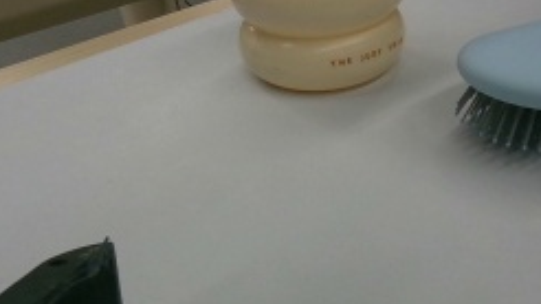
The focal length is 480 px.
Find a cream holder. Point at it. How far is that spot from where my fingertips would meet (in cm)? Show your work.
Where the fingertips would meet: at (350, 256), depth ≈ 11.4 cm
Cream holder: at (322, 31), depth ≈ 25.5 cm
Ahead = object depth - fingertip depth = 25.5 - 11.4 = 14.1 cm
Right of the fingertips ≈ -0.3 cm
Down from the fingertips ≈ -11.1 cm
Straight-line distance = sqrt(ahead^2 + right^2 + down^2) = sqrt(14.1^2 + (-0.3)^2 + (-11.1)^2) = 17.9 cm
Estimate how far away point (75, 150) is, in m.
0.26
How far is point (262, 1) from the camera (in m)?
0.26
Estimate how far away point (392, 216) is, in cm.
20.5
